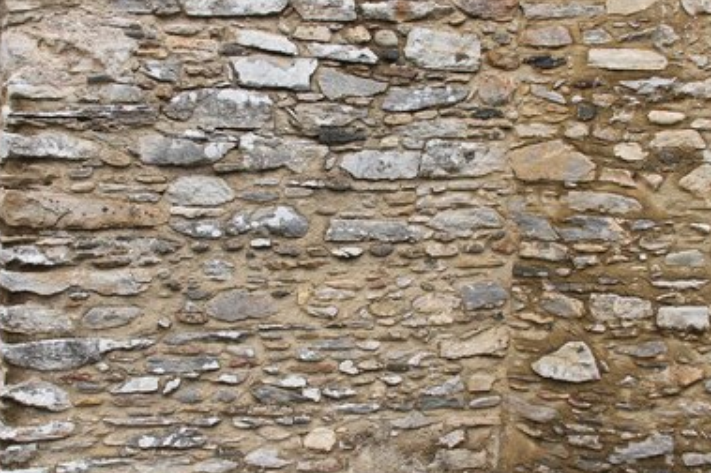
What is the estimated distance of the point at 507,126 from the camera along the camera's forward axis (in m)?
4.41

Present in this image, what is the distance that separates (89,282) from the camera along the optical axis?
3.69 m

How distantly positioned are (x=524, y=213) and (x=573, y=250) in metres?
0.31

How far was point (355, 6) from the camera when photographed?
13.4ft

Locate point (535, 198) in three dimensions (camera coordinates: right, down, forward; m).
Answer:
(0.93, -0.20, 4.40)

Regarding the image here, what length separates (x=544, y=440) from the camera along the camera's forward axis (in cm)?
445

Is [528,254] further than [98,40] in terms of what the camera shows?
Yes

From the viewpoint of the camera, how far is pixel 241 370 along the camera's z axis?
400cm

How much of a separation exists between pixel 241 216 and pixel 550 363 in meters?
1.79

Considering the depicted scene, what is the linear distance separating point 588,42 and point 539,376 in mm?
1721

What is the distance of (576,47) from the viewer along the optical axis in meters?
4.31

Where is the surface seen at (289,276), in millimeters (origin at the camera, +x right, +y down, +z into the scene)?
(-318, 195, 4065)

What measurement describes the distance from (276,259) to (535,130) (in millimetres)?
1497

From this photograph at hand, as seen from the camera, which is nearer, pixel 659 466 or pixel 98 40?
pixel 98 40

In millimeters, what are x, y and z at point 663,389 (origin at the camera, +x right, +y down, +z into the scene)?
(1549, 772, 4297)

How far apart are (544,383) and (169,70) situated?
8.09 feet

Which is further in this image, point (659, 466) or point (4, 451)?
point (659, 466)

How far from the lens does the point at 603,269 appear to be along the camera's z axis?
4.30 m

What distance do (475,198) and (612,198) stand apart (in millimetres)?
674

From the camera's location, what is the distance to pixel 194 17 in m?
3.80

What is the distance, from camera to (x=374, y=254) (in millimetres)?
4209
